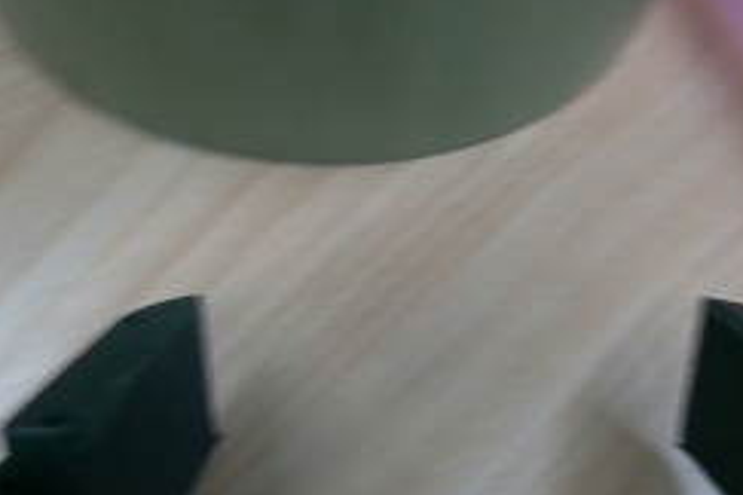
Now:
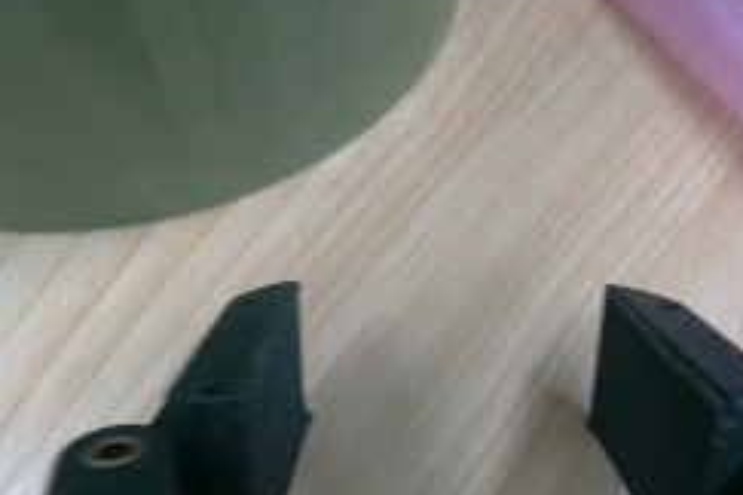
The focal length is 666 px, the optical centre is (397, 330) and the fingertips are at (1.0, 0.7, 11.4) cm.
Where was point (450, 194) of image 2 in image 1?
[546, 202]
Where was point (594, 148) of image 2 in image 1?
[698, 176]
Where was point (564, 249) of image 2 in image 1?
[655, 273]
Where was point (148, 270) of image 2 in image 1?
[239, 227]
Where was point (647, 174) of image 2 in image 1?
out of view
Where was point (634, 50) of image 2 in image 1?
[739, 99]
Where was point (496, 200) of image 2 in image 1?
[591, 214]
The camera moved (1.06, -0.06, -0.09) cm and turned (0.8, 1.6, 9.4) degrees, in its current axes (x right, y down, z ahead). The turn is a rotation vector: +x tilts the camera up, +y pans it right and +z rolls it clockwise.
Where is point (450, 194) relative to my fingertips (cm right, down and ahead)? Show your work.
Match in image 1: (546, 202)
Lens distortion: small
With the camera's turn undone = (546, 202) rotated by (-0.8, -1.6, -9.4) degrees = (504, 191)
Disparity in x = 504 − 450 = 54 px
Pixels from centre = 504 − 397 = 107 px
Depth = (focal length × move right − pixels from centre × move ahead) ÷ disparity = (666 × 1.06 − 107 × (-0.09)) ÷ 54 = (705.96 − (-9.63)) ÷ 54 = 715.59 ÷ 54 = 13.3 cm
Right of the camera = (x − centre x) × depth ÷ focal length = (450 − 397) × 13.3 ÷ 666 = 1.1 cm
Down from the camera = (y − centre y) × depth ÷ focal length = (194 − 330) × 13.3 ÷ 666 = -2.7 cm
Offset = (right, down, depth) − fingertips = (1.1, -2.7, 13.3) − (1.0, 0.7, 11.4) = (0.1, -3.4, 1.9) cm
Would the fingertips close on that exact spot? no
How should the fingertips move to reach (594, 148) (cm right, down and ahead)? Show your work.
Match in image 1: (698, 176)
Lens distortion: small
With the camera's turn undone = (698, 176) rotated by (-0.8, -1.6, -9.4) degrees = (647, 143)
Disparity in x = 647 − 594 = 53 px
Pixels from centre = 647 − 397 = 250 px
Depth = (focal length × move right − pixels from centre × move ahead) ÷ disparity = (666 × 1.06 − 250 × (-0.09)) ÷ 53 = (705.96 − (-22.5)) ÷ 53 = 728.46 ÷ 53 = 13.7 cm
Right of the camera = (x − centre x) × depth ÷ focal length = (594 − 397) × 13.7 ÷ 666 = 4.1 cm
Down from the camera = (y − centre y) × depth ÷ focal length = (148 − 330) × 13.7 ÷ 666 = -3.7 cm
Offset = (right, down, depth) − fingertips = (4.1, -3.7, 13.7) − (1.0, 0.7, 11.4) = (3.1, -4.4, 2.3) cm
Would the fingertips close on that exact spot? no
